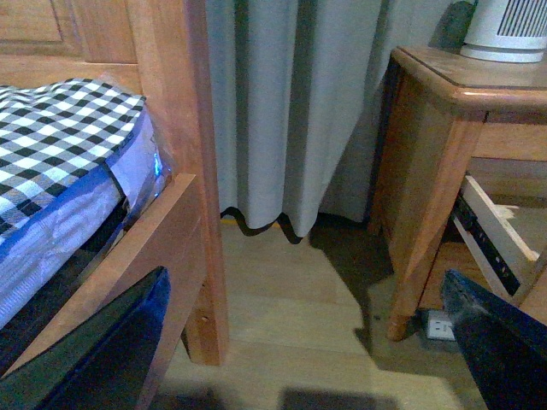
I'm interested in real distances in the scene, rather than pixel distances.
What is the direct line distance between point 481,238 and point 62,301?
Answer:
44 centimeters
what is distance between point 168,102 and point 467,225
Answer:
40 centimeters
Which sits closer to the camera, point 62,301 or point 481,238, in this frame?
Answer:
point 62,301
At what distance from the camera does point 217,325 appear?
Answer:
57 centimeters
